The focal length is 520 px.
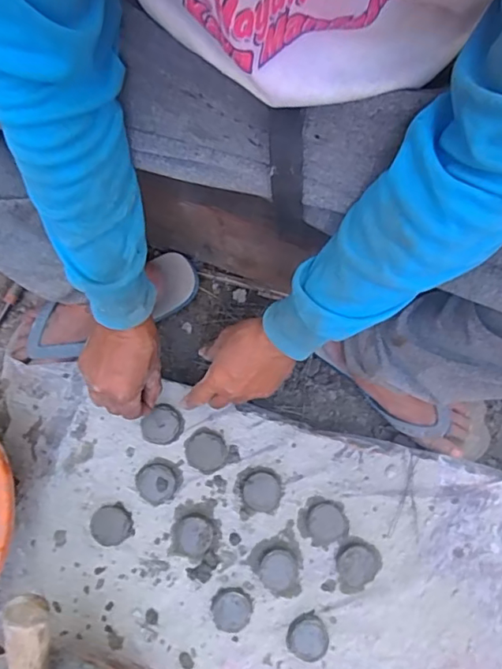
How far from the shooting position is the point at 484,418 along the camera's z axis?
679 mm

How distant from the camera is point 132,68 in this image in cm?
41.4

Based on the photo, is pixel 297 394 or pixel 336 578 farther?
pixel 297 394

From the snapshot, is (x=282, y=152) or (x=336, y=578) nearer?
(x=282, y=152)

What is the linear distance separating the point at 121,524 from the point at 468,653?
0.414 metres

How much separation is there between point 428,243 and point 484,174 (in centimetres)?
5.8

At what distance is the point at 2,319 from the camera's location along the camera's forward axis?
716mm

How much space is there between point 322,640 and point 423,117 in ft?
1.729

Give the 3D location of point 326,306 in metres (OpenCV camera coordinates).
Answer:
(0.063, -0.023, 0.432)

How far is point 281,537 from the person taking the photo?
605 millimetres

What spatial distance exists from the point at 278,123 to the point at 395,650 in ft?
1.835

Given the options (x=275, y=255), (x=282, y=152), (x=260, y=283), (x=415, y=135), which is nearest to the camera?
(x=415, y=135)

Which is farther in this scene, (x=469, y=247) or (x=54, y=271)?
(x=54, y=271)

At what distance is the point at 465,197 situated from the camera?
0.331m

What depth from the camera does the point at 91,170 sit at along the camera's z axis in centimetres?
41.8

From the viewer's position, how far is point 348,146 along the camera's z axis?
1.351 feet

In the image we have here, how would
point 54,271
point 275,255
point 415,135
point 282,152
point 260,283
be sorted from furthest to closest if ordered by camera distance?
1. point 260,283
2. point 275,255
3. point 54,271
4. point 282,152
5. point 415,135

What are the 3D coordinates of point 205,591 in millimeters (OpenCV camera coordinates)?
(-51, 291, 590)

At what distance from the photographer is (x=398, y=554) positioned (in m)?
0.600

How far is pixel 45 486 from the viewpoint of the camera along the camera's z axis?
610 mm

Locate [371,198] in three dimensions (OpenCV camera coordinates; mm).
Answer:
(90, -102, 389)

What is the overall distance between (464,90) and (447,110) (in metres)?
0.043

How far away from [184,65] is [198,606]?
547mm
